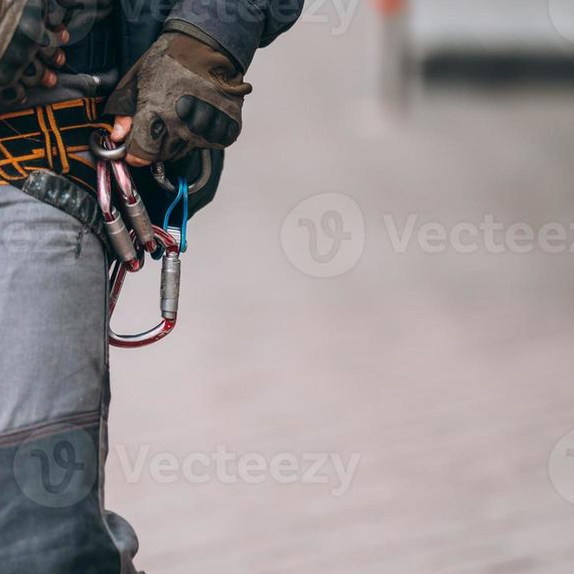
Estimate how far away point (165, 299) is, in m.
2.492
